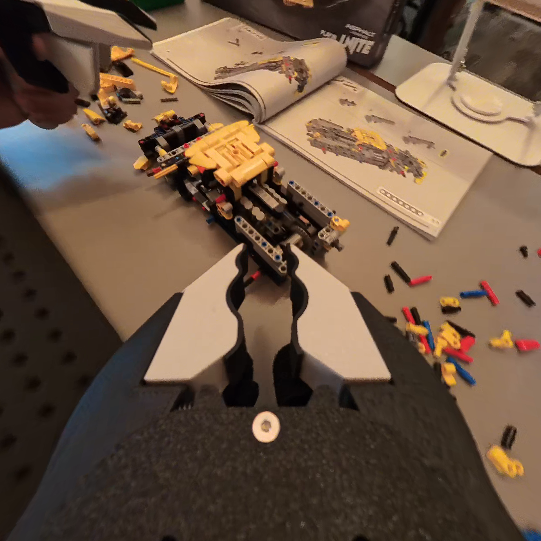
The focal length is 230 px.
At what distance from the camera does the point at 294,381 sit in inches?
7.10

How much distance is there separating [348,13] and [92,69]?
39.0 cm

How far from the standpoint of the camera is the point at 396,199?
0.268 m

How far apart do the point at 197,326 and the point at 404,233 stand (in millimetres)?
251

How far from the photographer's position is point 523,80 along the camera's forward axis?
177.8cm

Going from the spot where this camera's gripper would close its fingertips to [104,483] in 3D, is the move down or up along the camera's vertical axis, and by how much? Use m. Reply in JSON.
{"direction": "down", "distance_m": 0.054}

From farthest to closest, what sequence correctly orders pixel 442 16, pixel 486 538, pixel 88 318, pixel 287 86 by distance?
1. pixel 442 16
2. pixel 287 86
3. pixel 88 318
4. pixel 486 538

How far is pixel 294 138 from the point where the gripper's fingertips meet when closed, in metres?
0.219

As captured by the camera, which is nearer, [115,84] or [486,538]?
[486,538]

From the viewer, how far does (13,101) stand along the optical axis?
8.56 inches

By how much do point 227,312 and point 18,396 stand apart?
175mm

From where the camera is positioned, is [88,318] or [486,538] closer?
[486,538]

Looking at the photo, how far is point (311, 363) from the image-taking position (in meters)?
0.068

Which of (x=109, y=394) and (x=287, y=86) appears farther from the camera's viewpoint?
(x=287, y=86)

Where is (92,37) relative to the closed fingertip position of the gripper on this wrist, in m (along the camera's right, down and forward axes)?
(-0.133, -0.159, 0.018)

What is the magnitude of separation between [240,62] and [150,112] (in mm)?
177

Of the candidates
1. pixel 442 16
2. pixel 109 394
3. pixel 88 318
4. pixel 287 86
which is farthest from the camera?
pixel 442 16

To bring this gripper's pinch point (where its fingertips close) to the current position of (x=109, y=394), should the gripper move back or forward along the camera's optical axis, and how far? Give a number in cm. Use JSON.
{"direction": "back", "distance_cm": 9.3}

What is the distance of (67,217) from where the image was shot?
230mm

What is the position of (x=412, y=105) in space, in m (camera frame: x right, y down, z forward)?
(0.218, -0.254, 0.349)

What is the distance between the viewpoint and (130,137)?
0.285 m

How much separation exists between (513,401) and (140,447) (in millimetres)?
273

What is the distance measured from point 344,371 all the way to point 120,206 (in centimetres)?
26.9

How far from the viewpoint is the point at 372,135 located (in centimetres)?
31.4

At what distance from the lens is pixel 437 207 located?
0.266m

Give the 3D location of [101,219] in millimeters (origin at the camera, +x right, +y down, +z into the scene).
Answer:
(-173, -52, 232)

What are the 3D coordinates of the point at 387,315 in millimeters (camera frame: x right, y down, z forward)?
(108, 41, 209)
